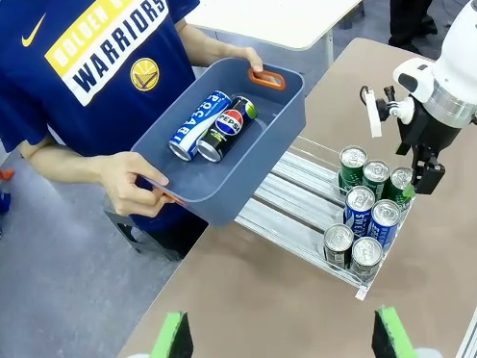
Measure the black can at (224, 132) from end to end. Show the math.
Real size ≈ 12.5 cm
Opposite edges: (204, 157), (250, 101)
Apparent size = √((250 - 204)² + (157 - 101)²) = 72 px
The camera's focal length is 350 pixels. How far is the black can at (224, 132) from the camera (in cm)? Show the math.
Depth = focal length × real size / apparent size = 350 × 12.5 / 72 = 60.8 cm
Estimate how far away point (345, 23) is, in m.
2.467
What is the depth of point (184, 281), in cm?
72.1
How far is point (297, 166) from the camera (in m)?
0.811
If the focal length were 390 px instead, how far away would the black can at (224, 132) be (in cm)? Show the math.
Depth = focal length × real size / apparent size = 390 × 12.5 / 72 = 67.7 cm
